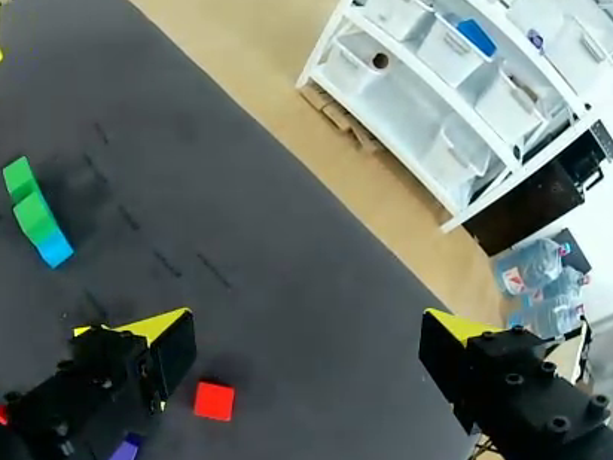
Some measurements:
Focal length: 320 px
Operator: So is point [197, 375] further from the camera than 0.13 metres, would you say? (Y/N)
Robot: Y
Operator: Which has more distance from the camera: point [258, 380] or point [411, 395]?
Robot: point [411, 395]
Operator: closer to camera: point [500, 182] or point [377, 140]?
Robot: point [500, 182]
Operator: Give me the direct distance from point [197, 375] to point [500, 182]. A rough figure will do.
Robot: ~1.49 metres
